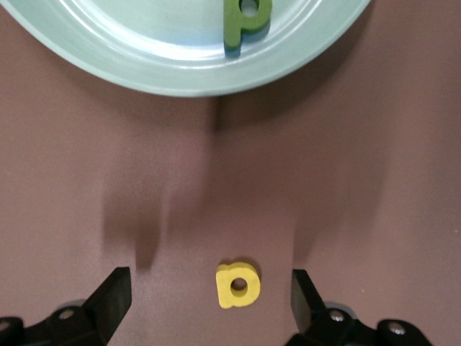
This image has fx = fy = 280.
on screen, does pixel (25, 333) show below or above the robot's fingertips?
below
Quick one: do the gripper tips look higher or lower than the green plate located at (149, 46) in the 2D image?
lower
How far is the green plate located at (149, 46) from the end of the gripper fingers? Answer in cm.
13.1 centimeters
